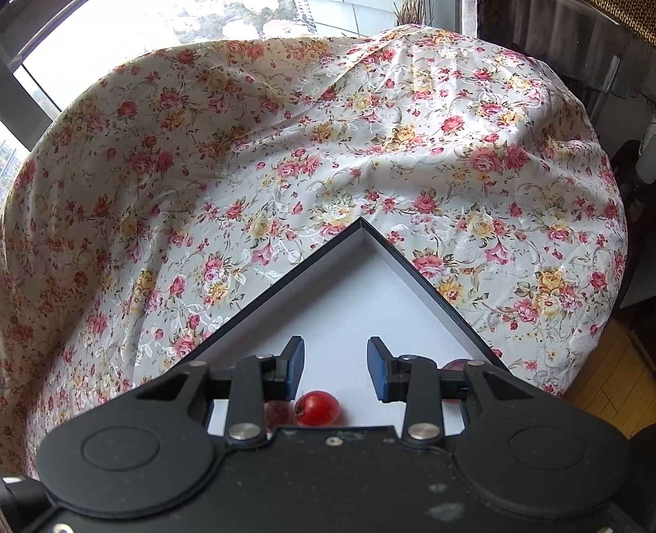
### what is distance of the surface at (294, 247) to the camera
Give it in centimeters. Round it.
31 cm.

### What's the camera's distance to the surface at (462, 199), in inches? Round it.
11 in.

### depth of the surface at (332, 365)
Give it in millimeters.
255 mm.

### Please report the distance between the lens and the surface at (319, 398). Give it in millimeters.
231 mm.

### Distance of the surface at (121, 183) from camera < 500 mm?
Yes.

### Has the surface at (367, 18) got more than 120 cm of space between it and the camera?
Yes.

